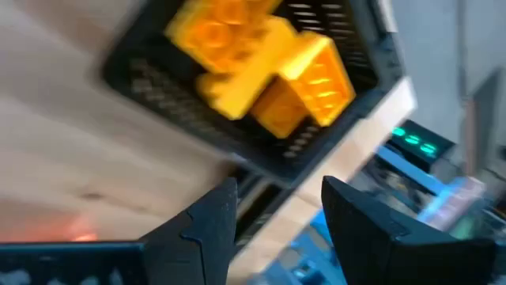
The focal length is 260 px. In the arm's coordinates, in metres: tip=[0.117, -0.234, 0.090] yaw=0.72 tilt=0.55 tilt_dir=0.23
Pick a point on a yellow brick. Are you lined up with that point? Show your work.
Yellow brick: pixel (313, 74)
Spot straight below the gripper: (214, 110)
Gap right in the image ≈ 0.057 m
Gap up in the image ≈ 0.021 m
Image right, in the arm's axes = (cos(yaw), sin(yaw)) = (cos(0.72), sin(0.72)) = (0.752, 0.659)
Image up, in the arm's axes = (-sin(yaw), cos(yaw)) = (-0.659, 0.752)
Move = gap right × image right + gap up × image up = 0.057 × (0.752, 0.659) + 0.021 × (-0.659, 0.752) = (0.029, 0.053) m
New position = tip + move = (0.117, -0.234) + (0.029, 0.053) = (0.146, -0.181) m
Length of the move = √(0.029² + 0.053²) = 0.060 m
Lined up (within 0.02 m)? 0.060 ≥ 0.02, so no
